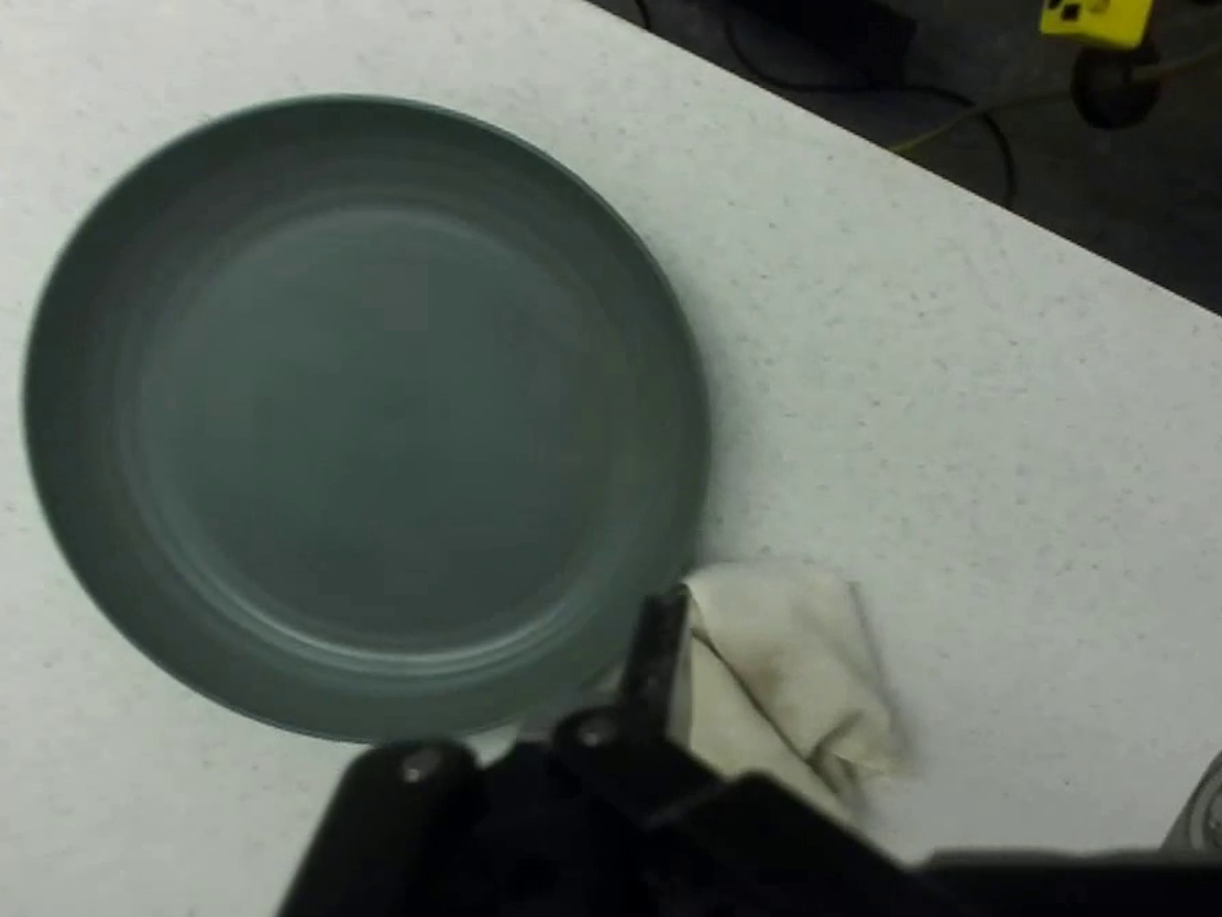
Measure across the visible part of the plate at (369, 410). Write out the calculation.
True size ≈ 25.4 cm
Edge pixels: (28, 443), (703, 391)
Size in the image = √((703 − 28)² + (443 − 391)²) = 677 px
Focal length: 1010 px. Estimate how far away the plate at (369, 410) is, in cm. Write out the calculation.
Depth = focal length × true size / size in the image = 1010 × 25.4 / 677 = 37.9 cm
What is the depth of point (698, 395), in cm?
40.2
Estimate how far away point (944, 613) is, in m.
0.465
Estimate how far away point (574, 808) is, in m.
0.110
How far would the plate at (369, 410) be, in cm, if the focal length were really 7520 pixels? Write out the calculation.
Depth = focal length × true size / size in the image = 7520 × 25.4 / 677 = 282.1 cm
